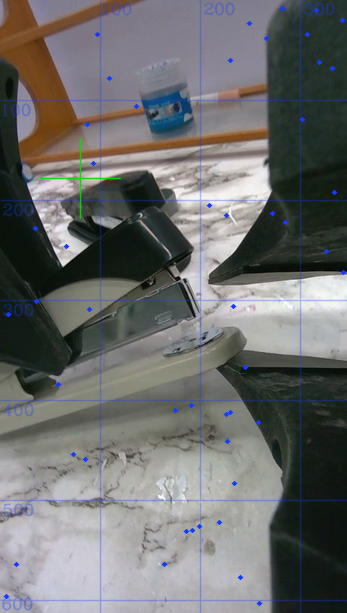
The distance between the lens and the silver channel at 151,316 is 133mm.
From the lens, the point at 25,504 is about 148mm away.
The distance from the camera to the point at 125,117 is 552mm.
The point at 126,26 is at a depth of 501mm.
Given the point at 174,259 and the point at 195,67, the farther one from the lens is the point at 195,67.
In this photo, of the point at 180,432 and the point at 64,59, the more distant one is the point at 64,59.
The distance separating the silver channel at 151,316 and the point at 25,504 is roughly 111mm.
